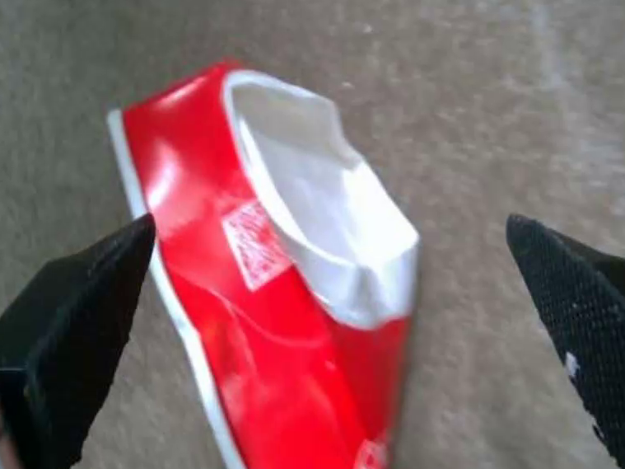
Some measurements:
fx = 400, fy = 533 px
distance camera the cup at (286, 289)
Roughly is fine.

17 cm

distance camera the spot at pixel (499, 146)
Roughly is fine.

22 cm

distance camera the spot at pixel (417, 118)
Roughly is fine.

22 cm

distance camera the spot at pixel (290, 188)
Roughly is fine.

17 cm

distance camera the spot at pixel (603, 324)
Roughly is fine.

9 cm

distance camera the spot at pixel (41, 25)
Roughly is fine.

20 cm

